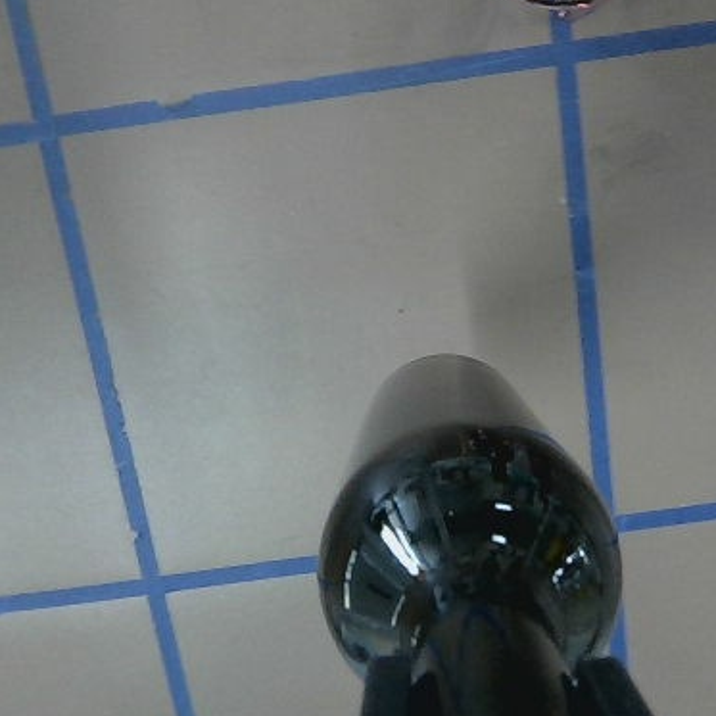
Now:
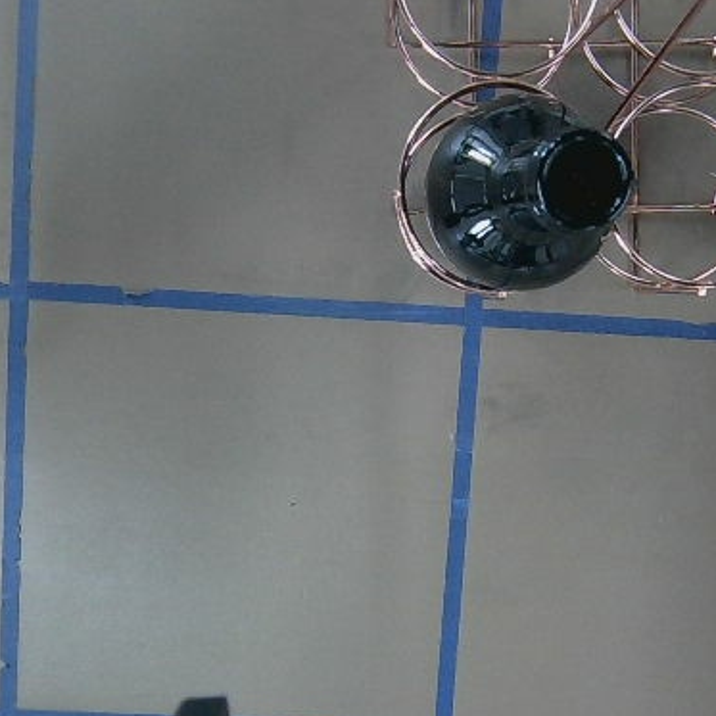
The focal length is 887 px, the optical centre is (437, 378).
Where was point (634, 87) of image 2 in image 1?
out of view
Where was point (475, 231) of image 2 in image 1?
out of view
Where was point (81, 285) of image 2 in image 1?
[113, 107]
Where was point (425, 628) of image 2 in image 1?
[567, 418]
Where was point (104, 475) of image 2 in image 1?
[190, 317]
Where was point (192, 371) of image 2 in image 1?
[258, 182]
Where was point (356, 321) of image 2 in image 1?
[429, 86]
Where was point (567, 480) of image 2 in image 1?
[701, 226]
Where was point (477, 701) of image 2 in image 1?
[637, 485]
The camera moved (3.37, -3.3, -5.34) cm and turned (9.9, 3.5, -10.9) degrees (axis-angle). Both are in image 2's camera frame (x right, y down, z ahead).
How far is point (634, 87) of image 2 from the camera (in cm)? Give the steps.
In image 1: out of view, so can't triangulate
Depth by eye ~ 46.4 cm
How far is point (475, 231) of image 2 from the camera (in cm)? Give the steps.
In image 1: out of view, so can't triangulate
Depth by eye ~ 31.2 cm
